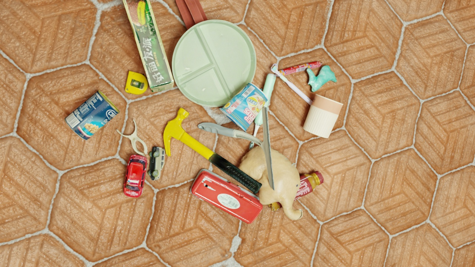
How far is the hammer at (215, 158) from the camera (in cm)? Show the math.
Edge pixels: (176, 114), (256, 193)
Physical span across the view ≈ 29.7 cm
Apparent span = √((256 - 176)² + (193 - 114)²) = 112 px
Focal length ≈ 340 px
Depth = focal length · physical span / apparent span = 340 · 29.7 / 112 = 90.2 cm
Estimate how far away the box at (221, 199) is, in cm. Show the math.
Edge pixels: (194, 178), (259, 213)
Physical span across the view ≈ 20.6 cm
Apparent span = √((259 - 194)² + (213 - 178)²) = 74 px
Depth = focal length · physical span / apparent span = 340 · 20.6 / 74 = 94.6 cm
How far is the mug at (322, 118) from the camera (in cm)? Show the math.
Edge pixels: (329, 98), (314, 134)
Physical span across the view ≈ 11.3 cm
Apparent span = √((329 - 314)² + (134 - 98)²) = 39 px
Depth = focal length · physical span / apparent span = 340 · 11.3 / 39 = 98.5 cm
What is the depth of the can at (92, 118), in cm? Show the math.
Edge pixels: (73, 131), (109, 100)
Physical span across the view ≈ 12.0 cm
Apparent span = √((109 - 73)² + (131 - 100)²) = 48 px
Depth = focal length · physical span / apparent span = 340 · 12.0 / 48 = 85.0 cm
